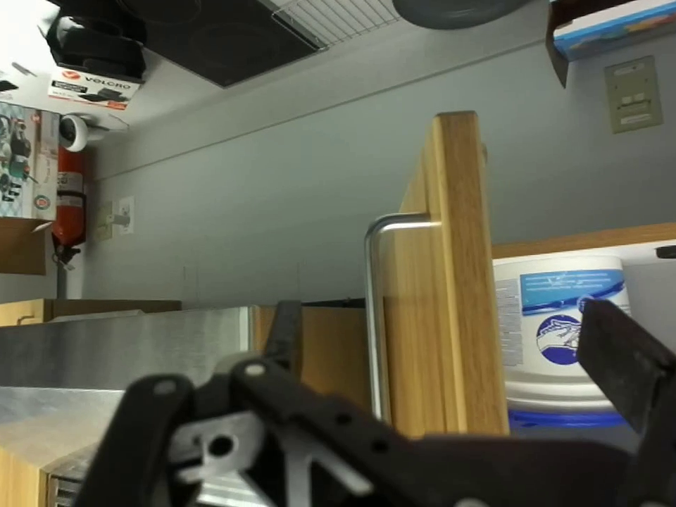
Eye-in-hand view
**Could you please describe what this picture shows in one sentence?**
A dark robot gripper is in front of an open wooden cabinet door with a metal handle in a kitchen area that appears upside down, with a white tub, a red fire extinguisher and a black cooktop also in view.

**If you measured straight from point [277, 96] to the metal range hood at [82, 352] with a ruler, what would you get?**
~83.8 centimeters

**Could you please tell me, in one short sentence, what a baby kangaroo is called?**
A baby kangaroo is called a joey.

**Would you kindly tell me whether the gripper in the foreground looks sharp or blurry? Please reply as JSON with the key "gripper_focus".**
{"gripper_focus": "blurry"}

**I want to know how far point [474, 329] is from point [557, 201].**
~80.9 centimeters

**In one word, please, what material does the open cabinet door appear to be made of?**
Wood

